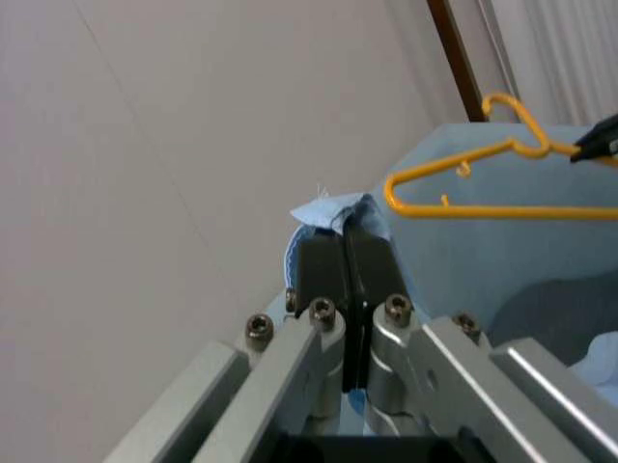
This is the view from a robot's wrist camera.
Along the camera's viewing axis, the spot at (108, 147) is 569 millimetres out.
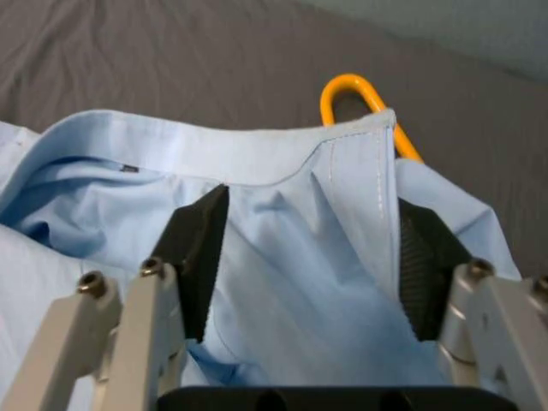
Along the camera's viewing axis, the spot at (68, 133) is 233 millimetres out.
